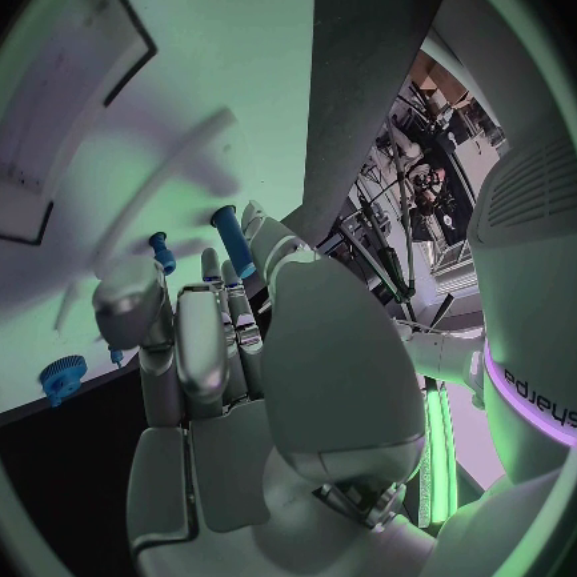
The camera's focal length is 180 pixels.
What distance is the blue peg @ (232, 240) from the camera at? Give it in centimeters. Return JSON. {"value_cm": 11.5}
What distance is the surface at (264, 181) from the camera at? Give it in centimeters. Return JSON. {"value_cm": 13.7}
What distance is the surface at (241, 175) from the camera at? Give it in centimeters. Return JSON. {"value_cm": 11.0}
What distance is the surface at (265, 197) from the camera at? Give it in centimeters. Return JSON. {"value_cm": 15.9}
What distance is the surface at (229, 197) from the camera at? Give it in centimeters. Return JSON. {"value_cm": 11.9}
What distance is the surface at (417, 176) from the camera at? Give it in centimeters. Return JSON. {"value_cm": 199.8}
